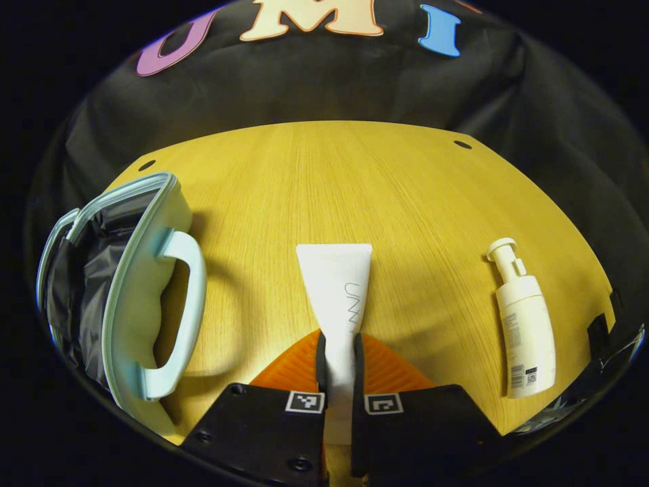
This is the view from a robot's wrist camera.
- What's the distance from my viewpoint to the curved handle at pixel (197, 304)? Give it in inches.
= 3.9
- What's the distance from my viewpoint to pixel (353, 313)? Give it in inches.
= 5.1
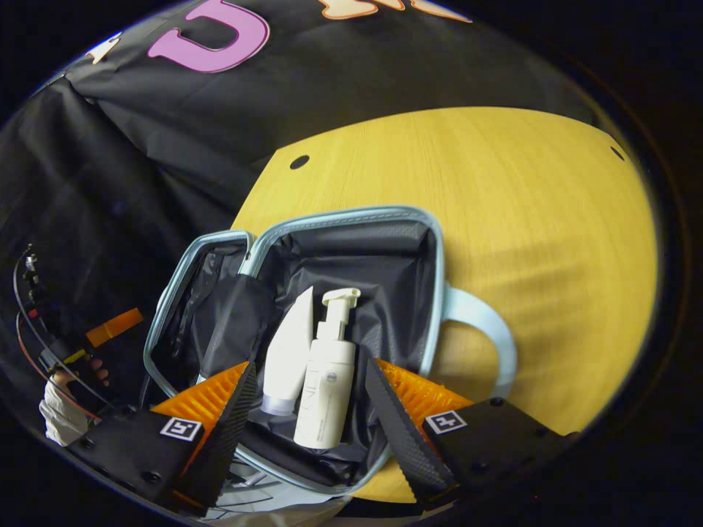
- What's the distance from my viewpoint to the light-blue suitcase at pixel (351, 216)? Give it in inches.
= 9.5
- What's the distance from my viewpoint to the white pump bottle at pixel (326, 388)? Give it in inches.
= 7.4
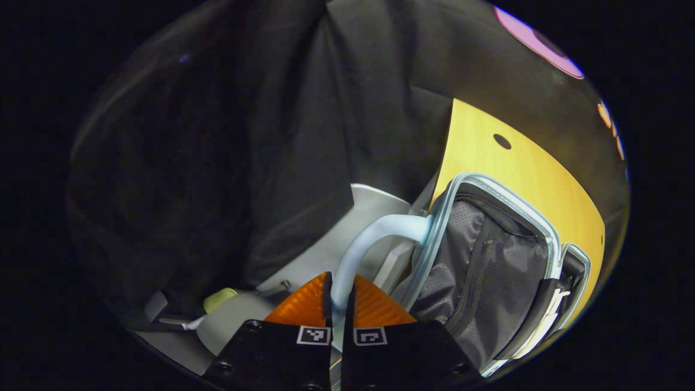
- What's the distance from my viewpoint to pixel (342, 300)? Give it in inches.
= 3.9
- What's the distance from my viewpoint to pixel (212, 90)? Give it in inches.
= 8.6
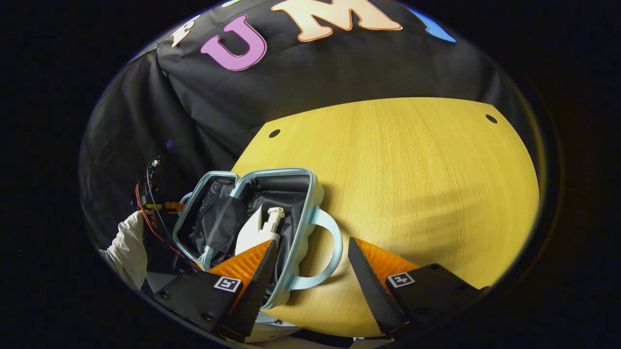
- What's the distance from my viewpoint to the table at pixel (412, 174)? Give it in inches.
= 10.7
- What's the distance from my viewpoint to pixel (398, 278)? Give it in inches.
= 2.4
